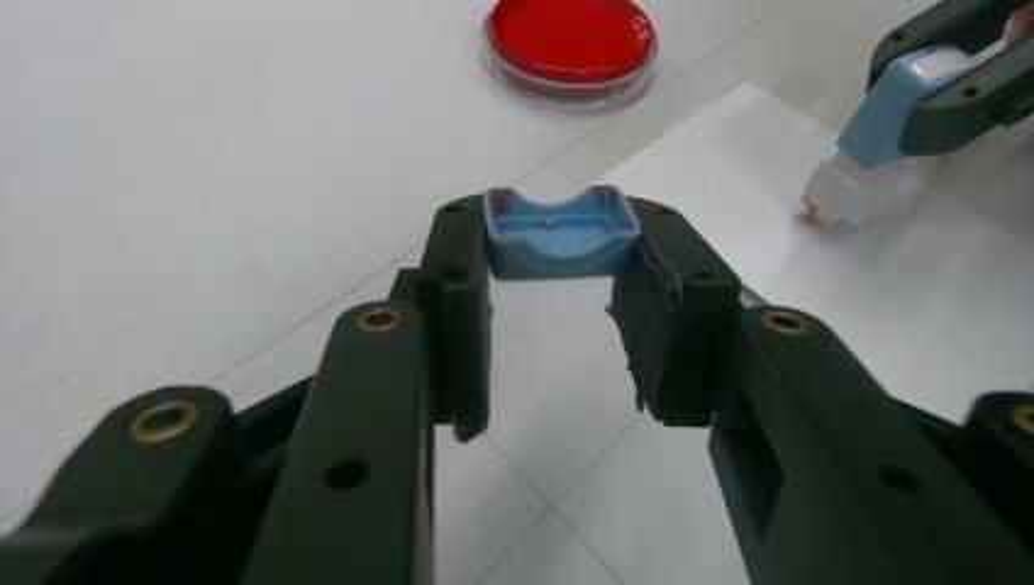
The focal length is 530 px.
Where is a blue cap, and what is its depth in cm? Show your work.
Position in the image: (562, 230)
Edges: (489, 235), (640, 231)
Apparent size = sqrt((640 - 489)**2 + (235 - 231)**2) = 151 px
Physical size ~ 2.4 cm
Distance from the camera = focal length * physical size / apparent size = 530 * 2.4 / 151 = 8.4 cm
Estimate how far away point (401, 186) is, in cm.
20.1
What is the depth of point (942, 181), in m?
0.22
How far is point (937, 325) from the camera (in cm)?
17.7
